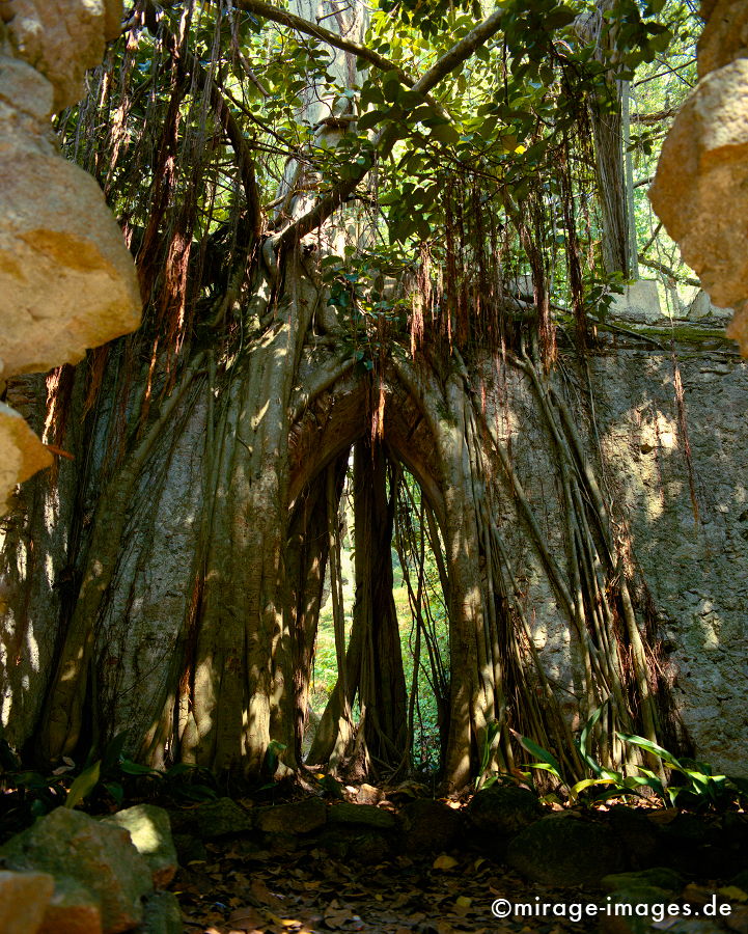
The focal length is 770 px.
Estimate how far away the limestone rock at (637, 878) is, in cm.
234.2
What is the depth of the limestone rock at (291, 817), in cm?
314.6
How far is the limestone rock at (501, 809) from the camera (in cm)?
312.3
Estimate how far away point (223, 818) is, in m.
3.03
